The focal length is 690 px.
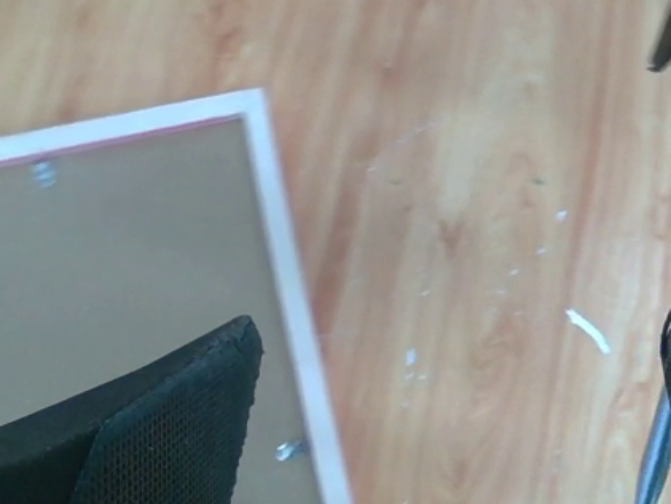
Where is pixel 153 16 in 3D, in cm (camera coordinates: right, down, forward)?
(-11.1, -14.7, 45.5)

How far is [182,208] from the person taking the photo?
0.419 metres

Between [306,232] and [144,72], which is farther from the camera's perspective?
[144,72]

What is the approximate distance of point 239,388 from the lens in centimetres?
14.3

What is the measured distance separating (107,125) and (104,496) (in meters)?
0.366

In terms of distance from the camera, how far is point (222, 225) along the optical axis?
415mm

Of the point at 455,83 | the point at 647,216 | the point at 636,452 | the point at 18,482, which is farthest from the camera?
the point at 455,83

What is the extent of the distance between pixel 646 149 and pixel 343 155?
19.1 cm

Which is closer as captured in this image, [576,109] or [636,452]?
[636,452]

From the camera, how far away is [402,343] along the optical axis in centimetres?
39.9

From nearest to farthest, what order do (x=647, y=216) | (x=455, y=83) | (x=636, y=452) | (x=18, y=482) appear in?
(x=18, y=482), (x=636, y=452), (x=647, y=216), (x=455, y=83)

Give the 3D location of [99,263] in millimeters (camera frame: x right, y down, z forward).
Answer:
(-130, 7, 417)

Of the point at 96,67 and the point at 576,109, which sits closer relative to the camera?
the point at 576,109

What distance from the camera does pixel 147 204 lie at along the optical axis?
1.379 ft

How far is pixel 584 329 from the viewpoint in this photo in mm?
391

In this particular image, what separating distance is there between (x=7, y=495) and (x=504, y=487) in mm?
345

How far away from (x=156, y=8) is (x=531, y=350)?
0.314 meters

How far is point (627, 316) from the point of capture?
0.390 m

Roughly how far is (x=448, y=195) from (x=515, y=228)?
46 mm

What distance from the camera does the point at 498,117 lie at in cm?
42.3

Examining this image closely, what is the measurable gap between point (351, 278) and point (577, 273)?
0.136m

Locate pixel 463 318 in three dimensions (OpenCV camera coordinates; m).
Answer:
(0.075, 0.039, 0.399)

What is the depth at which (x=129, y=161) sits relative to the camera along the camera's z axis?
1.399 ft
